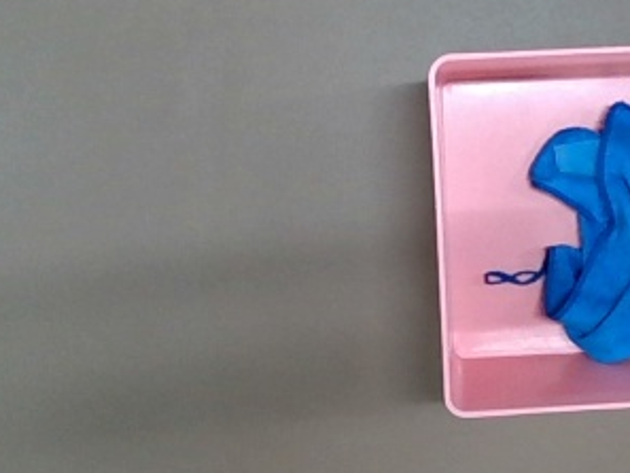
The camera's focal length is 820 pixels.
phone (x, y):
Not in this picture
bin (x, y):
(465, 242)
